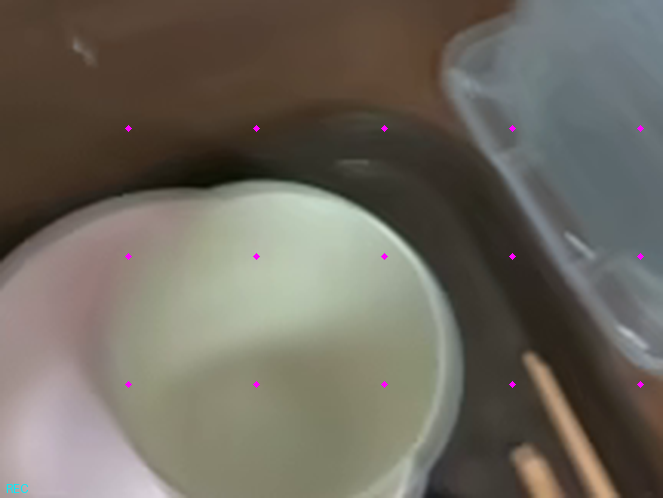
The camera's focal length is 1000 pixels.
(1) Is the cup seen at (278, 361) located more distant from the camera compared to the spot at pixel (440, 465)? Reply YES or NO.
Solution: NO
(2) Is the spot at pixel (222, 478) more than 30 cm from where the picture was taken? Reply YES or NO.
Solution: NO
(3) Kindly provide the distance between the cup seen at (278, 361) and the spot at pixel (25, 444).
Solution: Approx. 7.1 cm
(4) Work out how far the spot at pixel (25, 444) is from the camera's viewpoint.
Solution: Approx. 25.4 cm
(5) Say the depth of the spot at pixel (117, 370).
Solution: Approx. 20.8 cm
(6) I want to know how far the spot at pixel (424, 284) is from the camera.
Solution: Approx. 22.7 cm
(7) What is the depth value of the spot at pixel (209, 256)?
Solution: Approx. 22.9 cm
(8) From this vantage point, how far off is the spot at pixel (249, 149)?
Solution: Approx. 33.4 cm
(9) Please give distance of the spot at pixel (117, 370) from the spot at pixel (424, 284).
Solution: Approx. 7.0 cm
